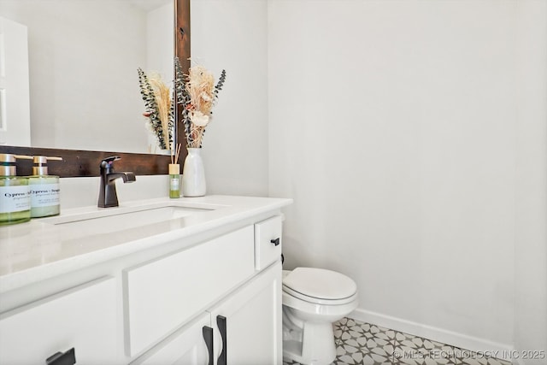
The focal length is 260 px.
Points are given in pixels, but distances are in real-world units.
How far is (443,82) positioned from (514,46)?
34cm

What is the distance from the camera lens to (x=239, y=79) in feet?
5.73

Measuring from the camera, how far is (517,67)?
1.34 m

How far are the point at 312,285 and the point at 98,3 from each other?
1.53 metres

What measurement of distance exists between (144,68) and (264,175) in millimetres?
1104

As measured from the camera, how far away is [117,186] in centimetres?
101

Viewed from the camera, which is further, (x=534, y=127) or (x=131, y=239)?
(x=534, y=127)

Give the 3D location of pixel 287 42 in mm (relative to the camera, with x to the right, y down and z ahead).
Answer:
(106, -1051, 1949)

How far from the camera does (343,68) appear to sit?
176 cm

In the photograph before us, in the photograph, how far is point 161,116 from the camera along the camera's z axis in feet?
3.81

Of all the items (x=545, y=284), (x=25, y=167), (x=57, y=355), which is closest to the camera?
(x=57, y=355)

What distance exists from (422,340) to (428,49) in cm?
173

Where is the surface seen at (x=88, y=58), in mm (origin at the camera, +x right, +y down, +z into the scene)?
(-653, -437, 917)

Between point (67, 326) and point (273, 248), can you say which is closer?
point (67, 326)

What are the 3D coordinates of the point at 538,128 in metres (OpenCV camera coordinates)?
(1.14, -0.23, 1.12)

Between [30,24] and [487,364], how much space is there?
243cm

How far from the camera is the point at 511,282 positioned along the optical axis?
138 centimetres

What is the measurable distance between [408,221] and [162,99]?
1530mm

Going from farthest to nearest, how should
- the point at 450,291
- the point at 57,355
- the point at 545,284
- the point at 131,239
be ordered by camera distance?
the point at 450,291
the point at 545,284
the point at 131,239
the point at 57,355

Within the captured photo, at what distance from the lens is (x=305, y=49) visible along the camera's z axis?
1.88m

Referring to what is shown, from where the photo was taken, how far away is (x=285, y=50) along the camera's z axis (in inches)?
77.2

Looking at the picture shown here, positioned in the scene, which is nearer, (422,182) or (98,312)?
(98,312)

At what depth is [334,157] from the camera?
5.93ft
